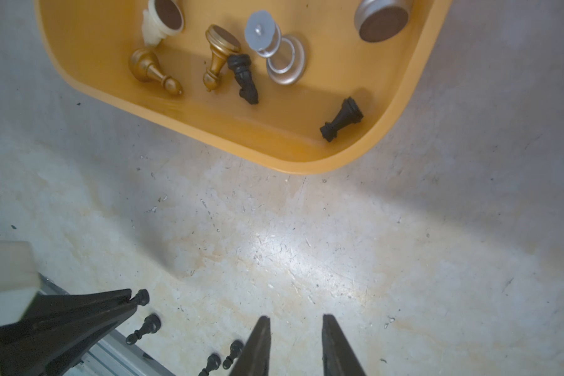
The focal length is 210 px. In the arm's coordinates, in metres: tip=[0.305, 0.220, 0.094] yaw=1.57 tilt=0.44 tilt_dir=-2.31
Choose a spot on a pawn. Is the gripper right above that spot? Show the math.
Pawn: at (349, 115)
Where the gripper would land: (332, 246)
Offset right in the picture ≈ 0.012 m
Offset up in the picture ≈ 0.092 m
Picture right, in the arm's axes = (cos(yaw), sin(yaw)) = (cos(1.57), sin(1.57)) = (0.001, 1.000)
Picture up, in the arm's axes = (-sin(yaw), cos(yaw)) = (-1.000, 0.001)
Move = offset right × picture right + offset up × picture up = 0.012 × (0.001, 1.000) + 0.092 × (-1.000, 0.001) = (-0.092, 0.012) m
Goal = tip + move = (0.305, 0.220) + (-0.092, 0.012) = (0.213, 0.232) m
Distance to move = √((-0.092)² + 0.012²) = 0.093 m
Lined up (within 0.02 m)? 0.093 ≥ 0.02, so no
